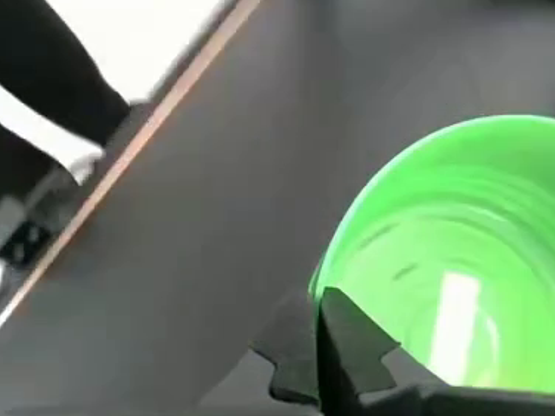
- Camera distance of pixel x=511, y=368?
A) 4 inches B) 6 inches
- B
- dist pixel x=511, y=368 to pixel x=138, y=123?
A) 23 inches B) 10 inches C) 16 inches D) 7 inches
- C
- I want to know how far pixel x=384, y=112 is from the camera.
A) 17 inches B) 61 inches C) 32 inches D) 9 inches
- A
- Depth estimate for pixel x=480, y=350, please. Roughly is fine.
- 6 inches.
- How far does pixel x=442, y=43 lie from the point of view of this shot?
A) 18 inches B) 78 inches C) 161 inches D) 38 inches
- A
